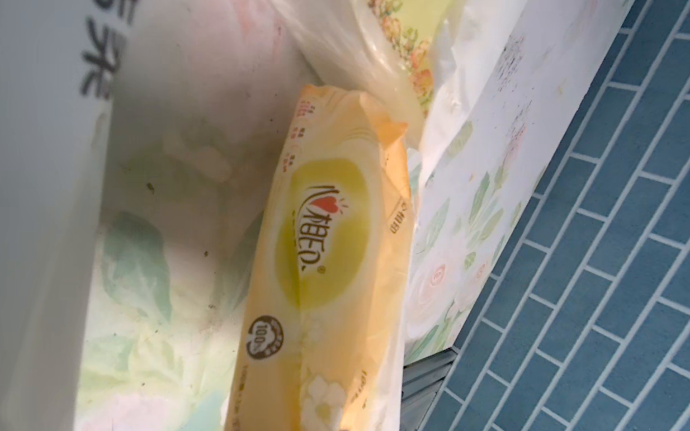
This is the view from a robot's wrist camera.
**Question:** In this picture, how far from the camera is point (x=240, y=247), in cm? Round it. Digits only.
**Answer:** 16

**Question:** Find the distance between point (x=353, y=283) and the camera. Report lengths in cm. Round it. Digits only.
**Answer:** 9

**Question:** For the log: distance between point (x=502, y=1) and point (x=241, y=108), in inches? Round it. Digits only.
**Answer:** 4

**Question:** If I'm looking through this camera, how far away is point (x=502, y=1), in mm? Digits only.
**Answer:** 142

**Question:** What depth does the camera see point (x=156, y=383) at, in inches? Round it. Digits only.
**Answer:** 6

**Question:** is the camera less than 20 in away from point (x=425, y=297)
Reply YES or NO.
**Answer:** YES

